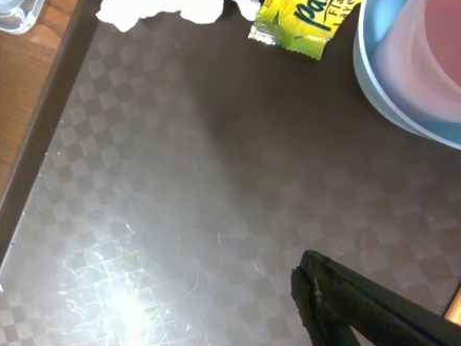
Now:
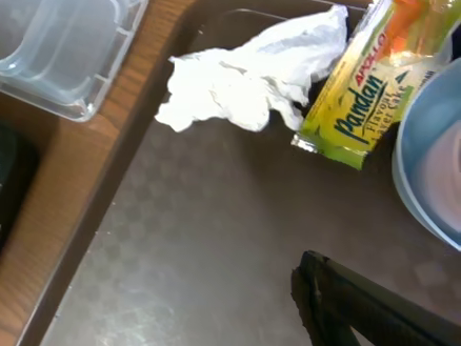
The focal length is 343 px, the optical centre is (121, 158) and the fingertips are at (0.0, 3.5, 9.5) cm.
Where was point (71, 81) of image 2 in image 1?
out of view
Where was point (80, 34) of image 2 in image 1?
out of view
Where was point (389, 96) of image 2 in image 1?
out of view
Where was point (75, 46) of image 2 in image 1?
out of view
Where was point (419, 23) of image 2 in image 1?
out of view
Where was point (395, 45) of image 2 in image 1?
out of view
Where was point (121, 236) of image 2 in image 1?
[72, 157]
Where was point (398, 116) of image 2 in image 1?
out of view
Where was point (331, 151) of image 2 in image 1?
[290, 42]
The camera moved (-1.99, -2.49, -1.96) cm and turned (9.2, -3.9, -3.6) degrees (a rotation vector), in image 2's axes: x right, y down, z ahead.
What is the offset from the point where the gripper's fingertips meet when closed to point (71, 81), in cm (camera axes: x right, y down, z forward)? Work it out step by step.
Same point in image 1: out of view, so can't triangulate
Depth by eye ≈ 27.9 cm
Right of the camera = (x − centre x) × depth ÷ focal length = (71 − 121) × 27.9 ÷ 343 = -4.1 cm
Down from the camera = (y − centre y) × depth ÷ focal length = (81 − 158) × 27.9 ÷ 343 = -6.3 cm
From the fingertips = (right, down, depth) − fingertips = (-4.1, -6.3, 27.9) − (0.0, 3.5, 9.5) = (-4.1, -9.8, 18.4) cm
Would the fingertips close on that exact spot? no
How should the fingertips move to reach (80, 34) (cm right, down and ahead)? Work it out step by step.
Same point in image 1: out of view, so can't triangulate
Depth by eye ≈ 26.2 cm
Right of the camera = (x − centre x) × depth ÷ focal length = (80 − 121) × 26.2 ÷ 343 = -3.1 cm
Down from the camera = (y − centre y) × depth ÷ focal length = (34 − 158) × 26.2 ÷ 343 = -9.5 cm
From the fingertips = (right, down, depth) − fingertips = (-3.1, -9.5, 26.2) − (0.0, 3.5, 9.5) = (-3.1, -13.0, 16.7) cm
Would the fingertips close on that exact spot? no
